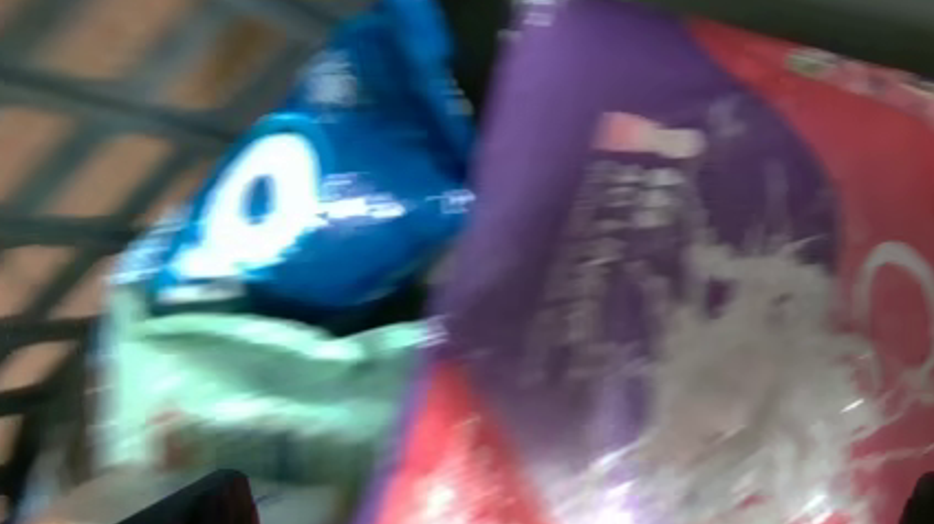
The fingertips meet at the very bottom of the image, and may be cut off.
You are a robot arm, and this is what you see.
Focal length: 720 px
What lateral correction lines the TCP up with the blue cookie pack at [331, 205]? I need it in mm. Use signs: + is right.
-50
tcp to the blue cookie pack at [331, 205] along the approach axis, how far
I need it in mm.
67
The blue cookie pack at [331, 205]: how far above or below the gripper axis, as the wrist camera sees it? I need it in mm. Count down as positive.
-17
